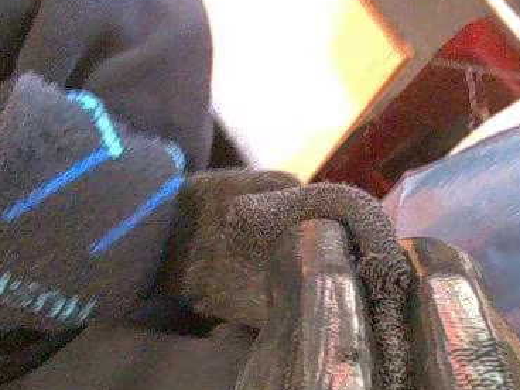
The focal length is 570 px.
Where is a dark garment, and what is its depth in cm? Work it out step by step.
Location: (75, 208)
Edge pixels: (5, 331), (116, 120)
Apparent size = √((116 − 5)² + (331 − 120)²) = 238 px
Actual size ≈ 4.9 cm
Depth = focal length × actual size ÷ apparent size = 570 × 4.9 ÷ 238 = 11.7 cm
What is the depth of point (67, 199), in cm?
11.2
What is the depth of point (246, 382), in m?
0.065
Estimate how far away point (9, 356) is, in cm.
12.4
